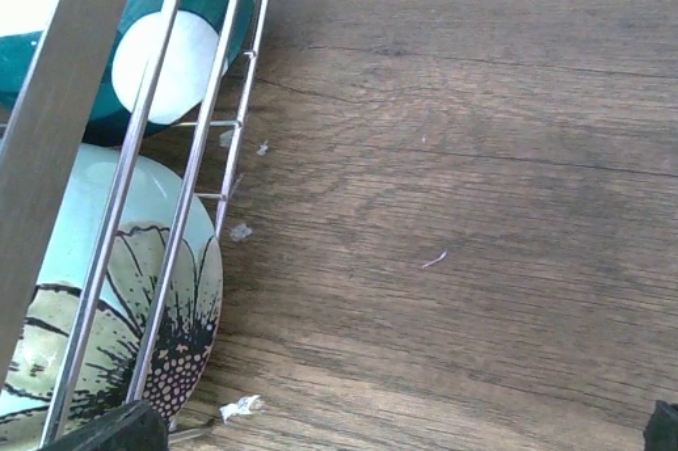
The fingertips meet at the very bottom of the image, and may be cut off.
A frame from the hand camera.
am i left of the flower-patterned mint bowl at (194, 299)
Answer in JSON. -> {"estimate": false}
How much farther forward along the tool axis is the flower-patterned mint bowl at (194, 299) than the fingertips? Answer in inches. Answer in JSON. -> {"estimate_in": 2.5}
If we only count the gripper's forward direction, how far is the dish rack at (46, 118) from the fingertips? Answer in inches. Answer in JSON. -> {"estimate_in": 0.9}
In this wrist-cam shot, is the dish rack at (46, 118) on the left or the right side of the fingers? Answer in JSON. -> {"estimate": "left"}
